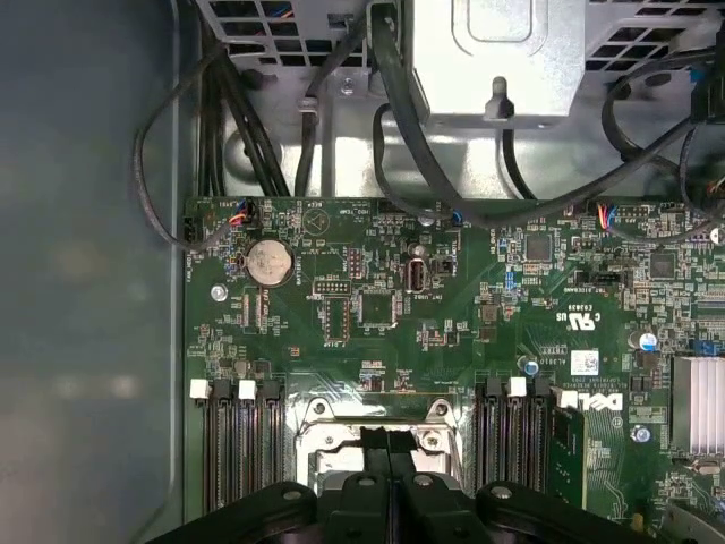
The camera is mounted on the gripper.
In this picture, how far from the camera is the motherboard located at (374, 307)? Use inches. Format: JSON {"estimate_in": 8.1}
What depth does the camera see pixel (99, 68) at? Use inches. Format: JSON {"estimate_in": 5.5}
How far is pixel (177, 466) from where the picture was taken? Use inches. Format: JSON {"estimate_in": 8.0}
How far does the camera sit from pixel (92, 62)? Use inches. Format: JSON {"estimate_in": 5.4}
